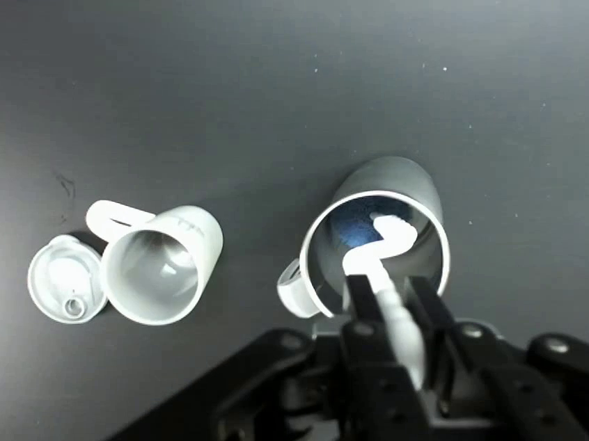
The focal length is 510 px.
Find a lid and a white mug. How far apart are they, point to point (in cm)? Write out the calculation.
Lid: pixel (67, 293), depth ≈ 55.0 cm
White mug: pixel (163, 247), depth ≈ 53.0 cm
Difference in the image plane ≈ 11.9 cm
Depth difference = 55.0 - 53.0 = 2.0 cm
Straight-line distance = √(difference in the image plane² + depth difference²) = √(11.9² + 2.0²) = 12.1 cm
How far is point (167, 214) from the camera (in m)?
0.475
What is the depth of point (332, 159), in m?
0.511
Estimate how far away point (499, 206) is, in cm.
51.6
